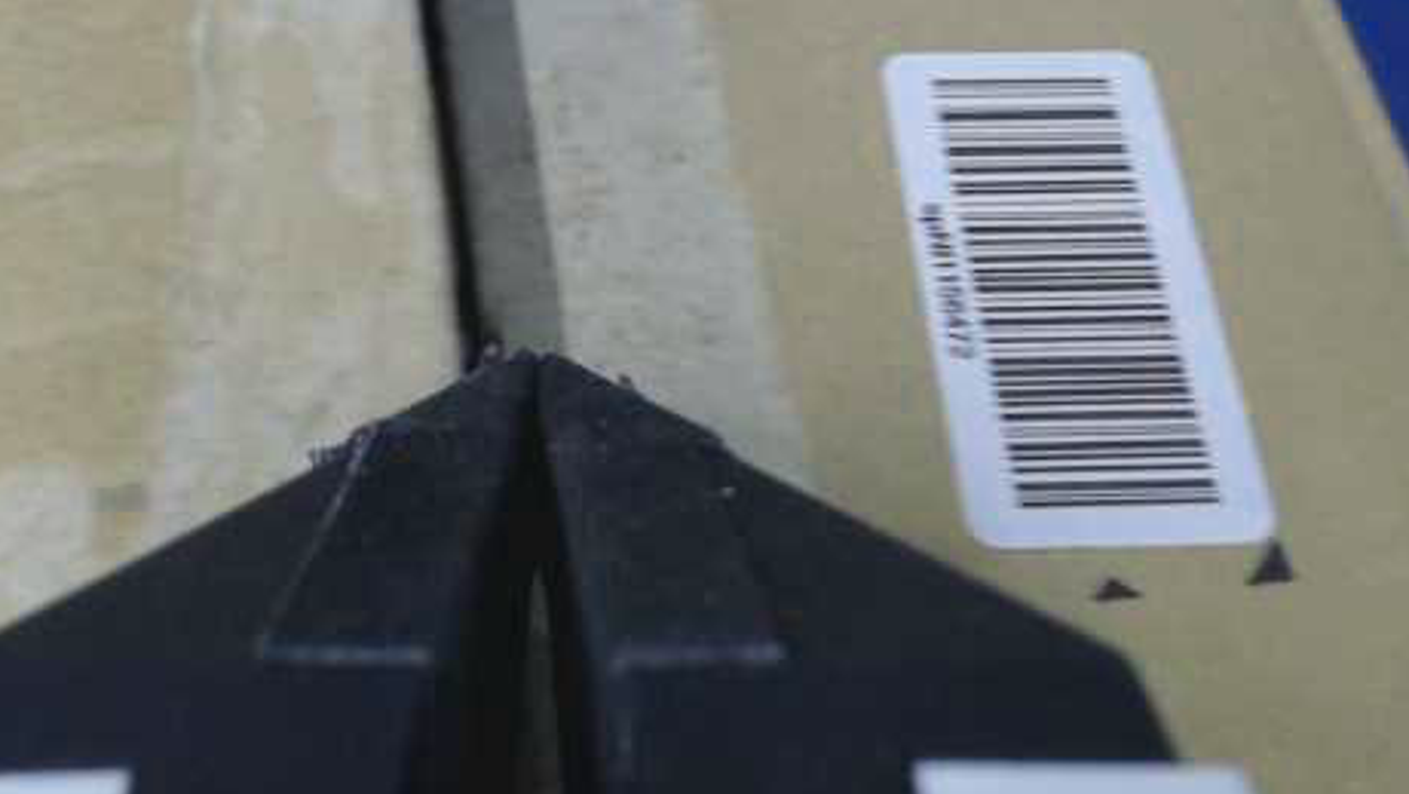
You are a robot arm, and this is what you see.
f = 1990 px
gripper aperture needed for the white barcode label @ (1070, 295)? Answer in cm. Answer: 2.5
